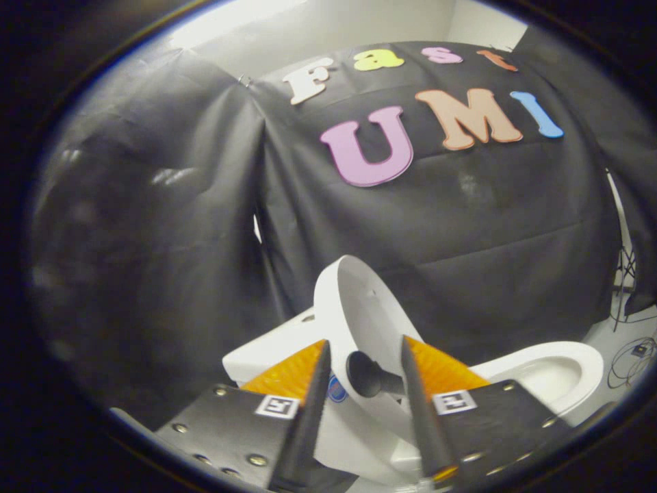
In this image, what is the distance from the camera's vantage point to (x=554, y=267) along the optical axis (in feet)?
1.518

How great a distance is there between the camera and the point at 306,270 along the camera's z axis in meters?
0.764

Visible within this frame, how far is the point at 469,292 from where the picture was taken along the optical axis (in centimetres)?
58.2

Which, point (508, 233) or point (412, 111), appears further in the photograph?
point (412, 111)

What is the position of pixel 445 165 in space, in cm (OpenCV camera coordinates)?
(36.1, -30.5, 60.1)

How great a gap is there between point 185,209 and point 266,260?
0.368 metres

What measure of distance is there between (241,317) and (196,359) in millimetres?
238

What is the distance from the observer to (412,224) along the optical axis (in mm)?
642

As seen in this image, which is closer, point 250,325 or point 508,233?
point 508,233

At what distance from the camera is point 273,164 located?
811 mm

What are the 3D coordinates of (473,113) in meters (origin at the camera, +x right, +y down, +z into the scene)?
(0.486, -0.566, 0.538)

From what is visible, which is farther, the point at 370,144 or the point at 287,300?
the point at 287,300

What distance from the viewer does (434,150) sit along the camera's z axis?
60.8 cm

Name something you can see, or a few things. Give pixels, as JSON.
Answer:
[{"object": "cistern", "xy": [264, 352]}, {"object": "dark round knob", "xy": [365, 375]}, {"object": "toilet lid", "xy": [361, 322]}]

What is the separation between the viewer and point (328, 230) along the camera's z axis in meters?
0.738

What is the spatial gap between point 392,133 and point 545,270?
74.8 centimetres

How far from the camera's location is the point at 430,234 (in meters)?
0.624

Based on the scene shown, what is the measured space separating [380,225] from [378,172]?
7.92 inches
